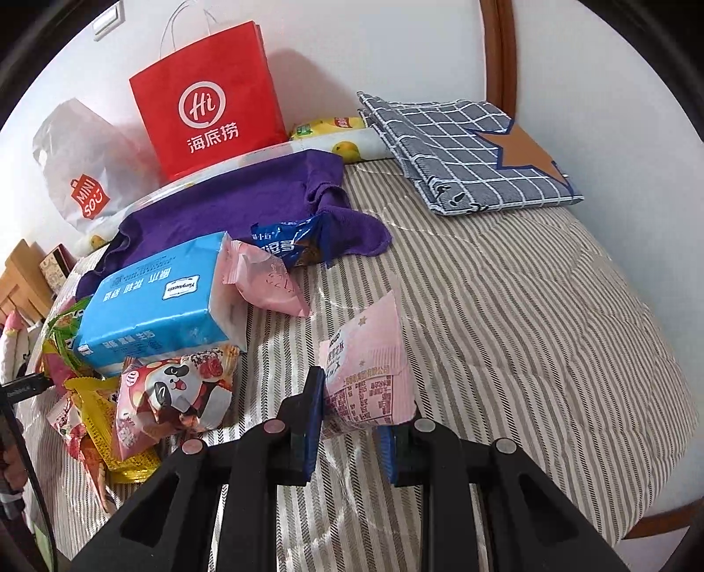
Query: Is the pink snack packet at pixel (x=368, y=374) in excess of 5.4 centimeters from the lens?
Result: Yes
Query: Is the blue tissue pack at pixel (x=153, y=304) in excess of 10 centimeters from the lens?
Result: Yes
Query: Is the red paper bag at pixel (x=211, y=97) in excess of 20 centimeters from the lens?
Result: Yes
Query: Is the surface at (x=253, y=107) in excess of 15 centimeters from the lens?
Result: Yes
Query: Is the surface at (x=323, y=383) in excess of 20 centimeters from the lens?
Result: No
